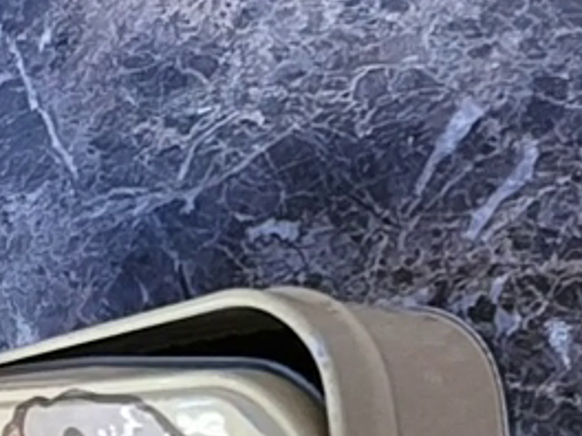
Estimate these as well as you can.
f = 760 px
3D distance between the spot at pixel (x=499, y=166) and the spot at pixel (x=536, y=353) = 0.038 m
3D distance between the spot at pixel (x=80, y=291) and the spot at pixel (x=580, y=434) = 0.154 m
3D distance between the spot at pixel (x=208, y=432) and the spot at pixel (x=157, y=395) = 0.010 m
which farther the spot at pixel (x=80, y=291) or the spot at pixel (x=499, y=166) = the spot at pixel (x=80, y=291)
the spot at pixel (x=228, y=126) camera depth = 0.197 m
